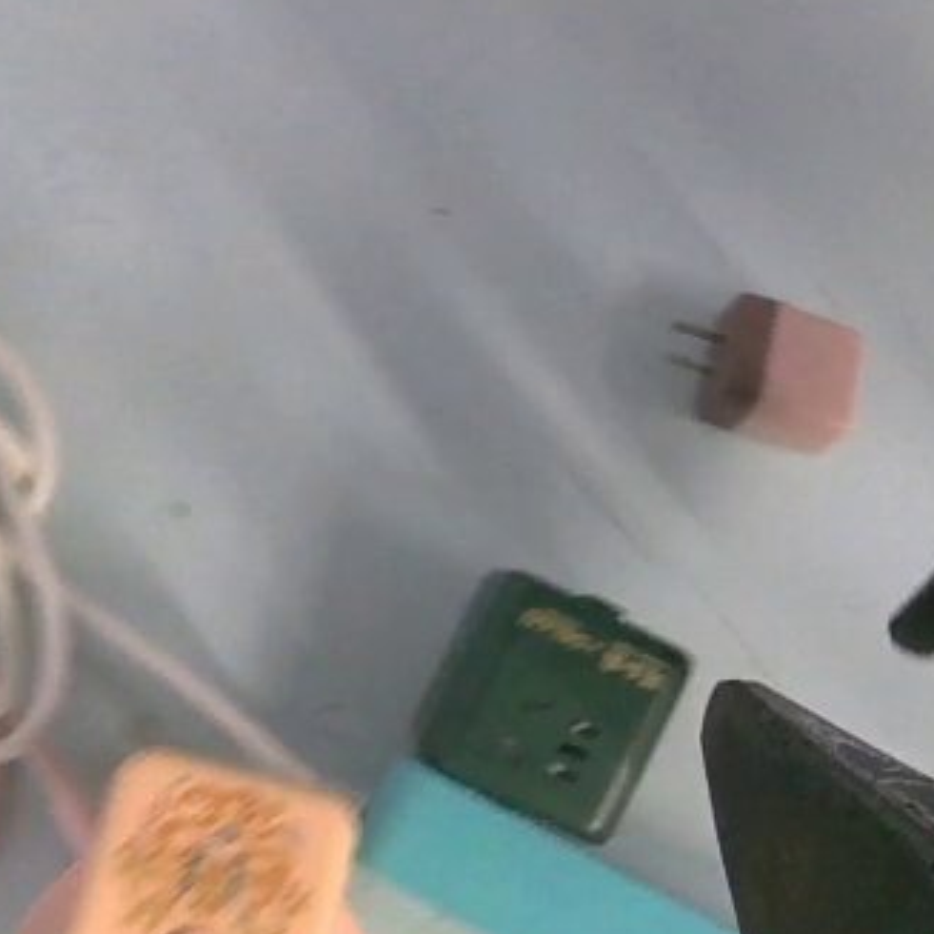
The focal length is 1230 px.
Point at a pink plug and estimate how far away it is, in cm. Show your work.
Position in the image: (781, 372)
Edge pixels: (703, 349), (857, 401)
Apparent span = sqrt((857 - 703)^2 + (401 - 349)^2) = 163 px
Real span ≈ 5.3 cm
Distance = focal length * real span / apparent span = 1230 * 5.3 / 163 = 40.0 cm
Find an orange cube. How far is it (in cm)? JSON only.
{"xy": [212, 889], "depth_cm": 27.4}
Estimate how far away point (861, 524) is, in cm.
41.7
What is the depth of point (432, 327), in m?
0.42
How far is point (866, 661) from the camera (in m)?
0.40
